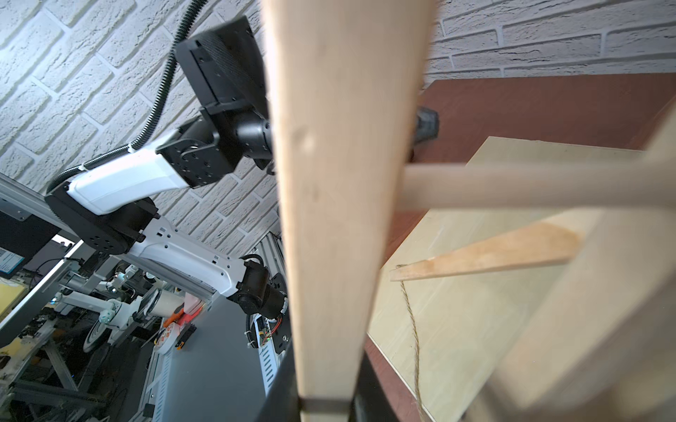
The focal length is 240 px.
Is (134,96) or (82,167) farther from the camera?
(134,96)

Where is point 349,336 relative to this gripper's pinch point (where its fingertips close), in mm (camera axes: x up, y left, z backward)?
(24, -4, 43)

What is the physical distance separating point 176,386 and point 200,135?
733mm

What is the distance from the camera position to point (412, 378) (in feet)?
1.115

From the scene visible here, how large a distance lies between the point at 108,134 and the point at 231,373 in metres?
0.631

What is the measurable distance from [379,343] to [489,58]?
26.48 inches

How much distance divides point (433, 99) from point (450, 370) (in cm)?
65.8

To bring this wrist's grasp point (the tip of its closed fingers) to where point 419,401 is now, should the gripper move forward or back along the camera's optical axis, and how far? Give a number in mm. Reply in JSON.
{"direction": "forward", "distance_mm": 218}

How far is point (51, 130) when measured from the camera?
559 mm

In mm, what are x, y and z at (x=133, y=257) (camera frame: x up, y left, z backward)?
(-80, 332, -405)

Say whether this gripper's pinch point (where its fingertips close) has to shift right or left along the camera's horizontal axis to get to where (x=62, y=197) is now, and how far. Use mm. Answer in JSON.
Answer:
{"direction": "left", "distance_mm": 331}

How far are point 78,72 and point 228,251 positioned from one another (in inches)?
22.35

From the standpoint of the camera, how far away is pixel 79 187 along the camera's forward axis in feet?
0.951

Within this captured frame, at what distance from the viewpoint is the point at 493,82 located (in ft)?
1.961

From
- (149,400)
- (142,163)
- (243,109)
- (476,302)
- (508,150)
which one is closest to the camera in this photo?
(243,109)

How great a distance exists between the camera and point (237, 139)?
0.240 m

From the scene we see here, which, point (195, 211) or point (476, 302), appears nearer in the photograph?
point (476, 302)

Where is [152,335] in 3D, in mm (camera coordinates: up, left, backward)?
(-463, 681, -919)

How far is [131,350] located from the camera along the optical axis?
942mm

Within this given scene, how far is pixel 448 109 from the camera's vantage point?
641 millimetres

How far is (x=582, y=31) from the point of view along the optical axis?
1.395 feet

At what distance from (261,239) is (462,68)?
0.805 meters

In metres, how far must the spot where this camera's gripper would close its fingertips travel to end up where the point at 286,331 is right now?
0.485

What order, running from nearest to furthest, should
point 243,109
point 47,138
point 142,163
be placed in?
point 243,109 → point 142,163 → point 47,138

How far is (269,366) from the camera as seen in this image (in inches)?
19.82

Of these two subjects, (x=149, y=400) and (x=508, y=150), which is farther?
(x=149, y=400)

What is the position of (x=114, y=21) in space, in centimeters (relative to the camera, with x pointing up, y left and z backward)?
(38.7, 47.2, -52.3)
